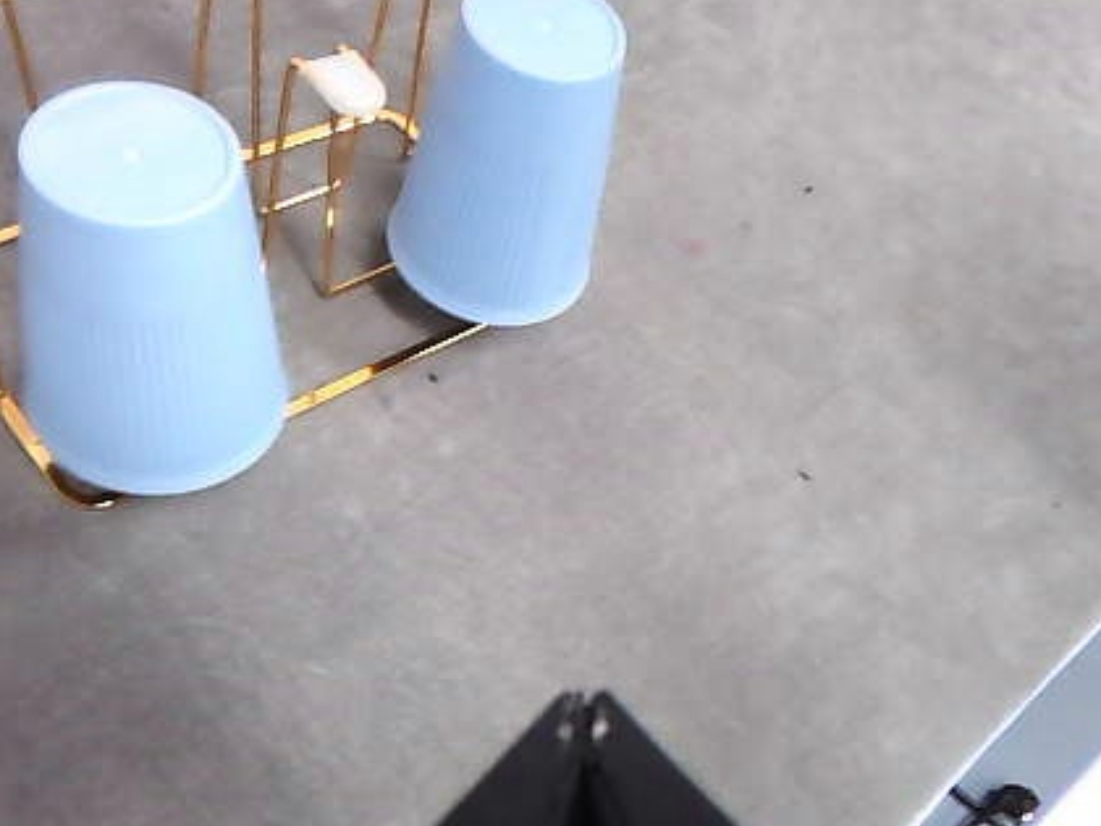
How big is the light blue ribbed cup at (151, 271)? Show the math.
Physical size: about 12.7 cm
Endpoints: (146, 84), (157, 493)
Size in the image = sqrt((157 - 146)^2 + (493 - 84)^2) = 409 px
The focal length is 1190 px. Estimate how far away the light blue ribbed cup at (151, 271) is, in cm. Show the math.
Depth = focal length * physical size / size in the image = 1190 * 12.7 / 409 = 37.0 cm
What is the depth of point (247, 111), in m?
0.549
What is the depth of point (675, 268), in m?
0.567
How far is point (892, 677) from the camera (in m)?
0.473
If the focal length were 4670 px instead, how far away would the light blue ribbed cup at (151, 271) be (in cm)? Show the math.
Depth = focal length * physical size / size in the image = 4670 * 12.7 / 409 = 145.0 cm
